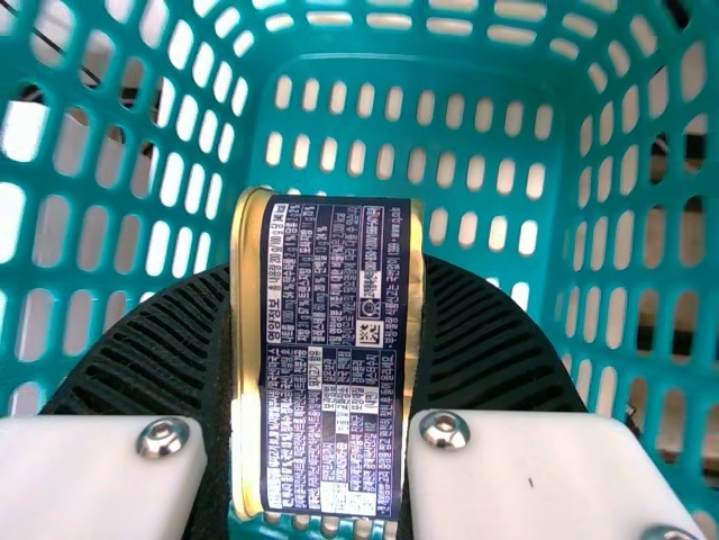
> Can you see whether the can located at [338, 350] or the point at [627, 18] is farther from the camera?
The point at [627, 18] is farther.
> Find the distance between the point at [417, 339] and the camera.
It's roughly 10.9 cm from the lens.
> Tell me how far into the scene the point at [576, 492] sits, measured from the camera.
Close to 5.8 cm.
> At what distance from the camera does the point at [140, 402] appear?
8.0 cm from the camera.
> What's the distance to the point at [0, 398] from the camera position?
Somewhere near 14.3 cm.
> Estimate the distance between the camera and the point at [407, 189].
About 27.2 cm from the camera.
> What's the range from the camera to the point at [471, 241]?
26.8 cm.
